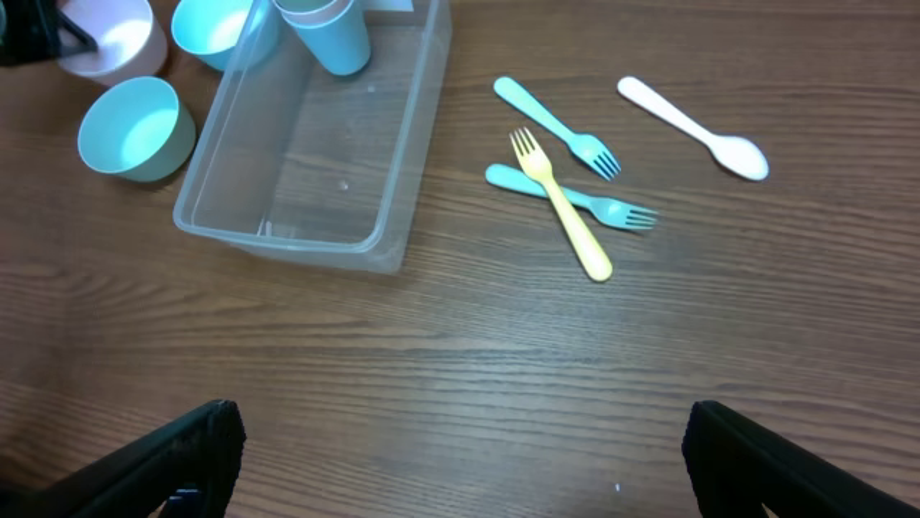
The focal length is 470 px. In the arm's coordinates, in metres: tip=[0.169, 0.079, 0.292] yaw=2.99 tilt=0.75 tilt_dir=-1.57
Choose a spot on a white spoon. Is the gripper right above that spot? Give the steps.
White spoon: pixel (733, 150)
Where the gripper would land: (512, 414)
Error right in the image ≈ 0.204 m
Error up in the image ≈ 0.222 m
Image right, in the arm's axes = (cos(yaw), sin(yaw)) = (cos(2.99), sin(2.99)) = (-0.989, 0.151)
Image up, in the arm's axes = (-sin(yaw), cos(yaw)) = (-0.151, -0.989)
Move = error right × image right + error up × image up = 0.204 × (-0.989, 0.151) + 0.222 × (-0.151, -0.989) = (-0.235, -0.189) m
Target = tip + move = (0.169, 0.079) + (-0.235, -0.189) = (-0.066, -0.110) m
Distance to move = √((-0.235)² + (-0.189)²) = 0.302 m
Lined up (within 0.02 m)? 0.302 ≥ 0.02, so no
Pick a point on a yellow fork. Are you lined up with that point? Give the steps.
Yellow fork: pixel (532, 157)
Where the gripper would land: (512, 414)
Error right in the image ≈ 0.027 m
Error up in the image ≈ 0.229 m
Image right, in the arm's axes = (cos(yaw), sin(yaw)) = (cos(2.99), sin(2.99)) = (-0.989, 0.151)
Image up, in the arm's axes = (-sin(yaw), cos(yaw)) = (-0.151, -0.989)
Move = error right × image right + error up × image up = 0.027 × (-0.989, 0.151) + 0.229 × (-0.151, -0.989) = (-0.061, -0.222) m
Target = tip + move = (0.169, 0.079) + (-0.061, -0.222) = (0.108, -0.143) m
Distance to move = √((-0.061)² + (-0.222)²) = 0.230 m
Lined up (within 0.02 m)? 0.230 ≥ 0.02, so no
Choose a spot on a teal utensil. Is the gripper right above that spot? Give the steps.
Teal utensil: pixel (624, 216)
Where the gripper would land: (512, 414)
Error right in the image ≈ 0.105 m
Error up in the image ≈ 0.167 m
Image right, in the arm's axes = (cos(yaw), sin(yaw)) = (cos(2.99), sin(2.99)) = (-0.989, 0.151)
Image up, in the arm's axes = (-sin(yaw), cos(yaw)) = (-0.151, -0.989)
Move = error right × image right + error up × image up = 0.105 × (-0.989, 0.151) + 0.167 × (-0.151, -0.989) = (-0.129, -0.149) m
Target = tip + move = (0.169, 0.079) + (-0.129, -0.149) = (0.040, -0.070) m
Distance to move = √((-0.129)² + (-0.149)²) = 0.197 m
Lined up (within 0.02 m)? 0.197 ≥ 0.02, so no
